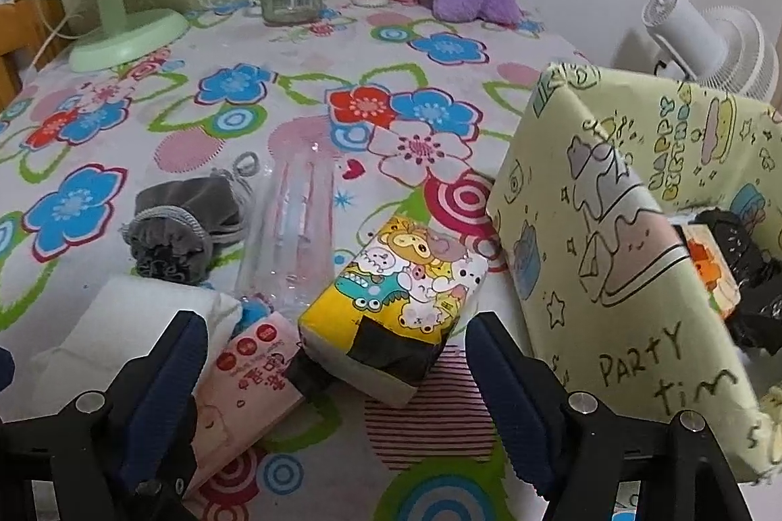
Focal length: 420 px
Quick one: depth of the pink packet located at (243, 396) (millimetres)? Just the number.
145
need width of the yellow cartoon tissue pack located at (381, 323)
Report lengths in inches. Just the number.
1.9
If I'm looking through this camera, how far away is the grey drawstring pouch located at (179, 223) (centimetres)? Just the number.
18.0
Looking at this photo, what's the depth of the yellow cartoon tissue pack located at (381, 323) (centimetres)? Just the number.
15.0
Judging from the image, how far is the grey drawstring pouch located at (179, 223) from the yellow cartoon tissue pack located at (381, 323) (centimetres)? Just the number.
10.0
